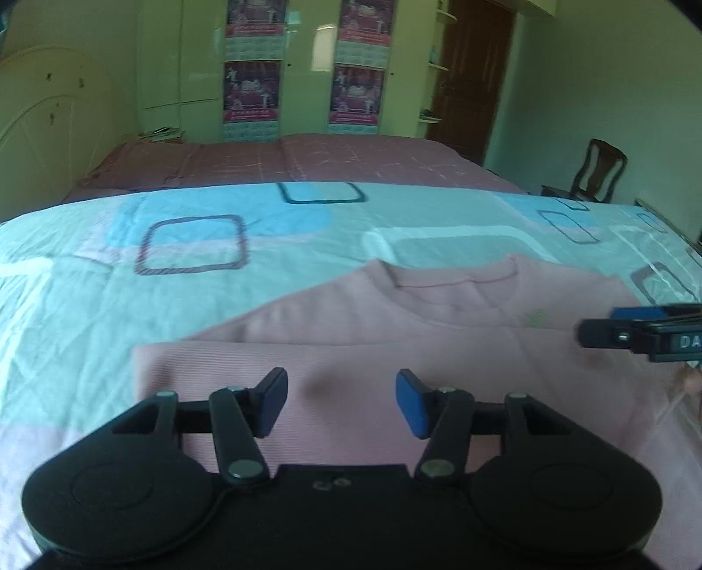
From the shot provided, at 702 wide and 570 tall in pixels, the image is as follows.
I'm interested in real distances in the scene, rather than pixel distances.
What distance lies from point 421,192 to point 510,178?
10.556ft

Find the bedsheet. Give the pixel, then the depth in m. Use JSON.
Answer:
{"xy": [220, 246], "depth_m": 0.290}

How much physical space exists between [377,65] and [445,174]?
52.88 inches

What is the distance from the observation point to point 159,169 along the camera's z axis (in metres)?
1.18

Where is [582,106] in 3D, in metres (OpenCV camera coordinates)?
(2.071, -1.658, 1.881)

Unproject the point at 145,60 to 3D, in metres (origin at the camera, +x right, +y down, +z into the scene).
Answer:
(-1.307, -1.573, 1.420)

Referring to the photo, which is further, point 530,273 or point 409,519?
point 530,273

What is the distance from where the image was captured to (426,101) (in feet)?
8.34

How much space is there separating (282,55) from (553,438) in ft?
7.87

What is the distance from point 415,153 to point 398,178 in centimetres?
47.1

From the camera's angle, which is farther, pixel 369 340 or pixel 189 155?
pixel 189 155

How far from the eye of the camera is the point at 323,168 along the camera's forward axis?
1.17 metres

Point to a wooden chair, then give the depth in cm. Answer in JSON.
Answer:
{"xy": [601, 176], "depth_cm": 185.8}

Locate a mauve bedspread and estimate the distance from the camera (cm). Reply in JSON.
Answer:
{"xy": [307, 162], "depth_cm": 124.1}

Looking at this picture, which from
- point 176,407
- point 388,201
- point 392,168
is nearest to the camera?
point 176,407

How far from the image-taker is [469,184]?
1196 mm

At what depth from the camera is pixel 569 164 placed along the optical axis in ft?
7.28

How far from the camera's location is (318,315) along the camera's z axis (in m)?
0.23

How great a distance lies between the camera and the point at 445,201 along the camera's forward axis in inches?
17.38

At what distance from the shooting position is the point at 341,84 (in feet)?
6.47
